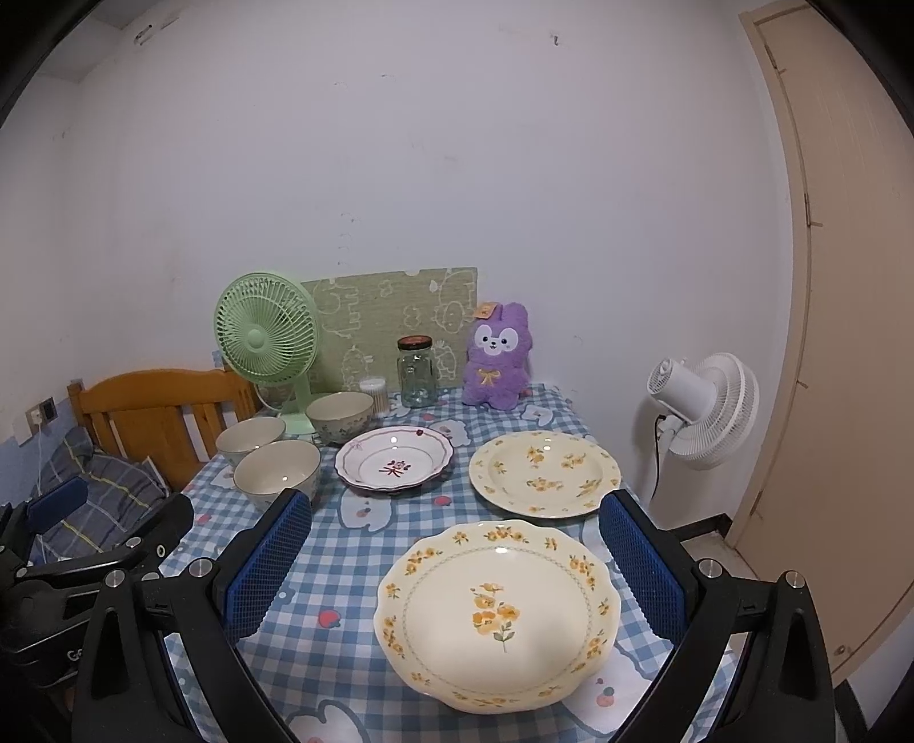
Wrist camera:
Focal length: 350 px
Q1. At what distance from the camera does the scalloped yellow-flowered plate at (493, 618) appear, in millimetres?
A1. 275 millimetres

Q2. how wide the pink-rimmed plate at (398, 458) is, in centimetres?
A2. 17.4 centimetres

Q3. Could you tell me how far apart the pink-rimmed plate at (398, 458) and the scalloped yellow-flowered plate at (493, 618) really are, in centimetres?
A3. 31.7 centimetres

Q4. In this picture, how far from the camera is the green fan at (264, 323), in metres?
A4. 0.528 metres

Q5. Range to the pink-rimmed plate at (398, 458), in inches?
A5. 21.6 inches

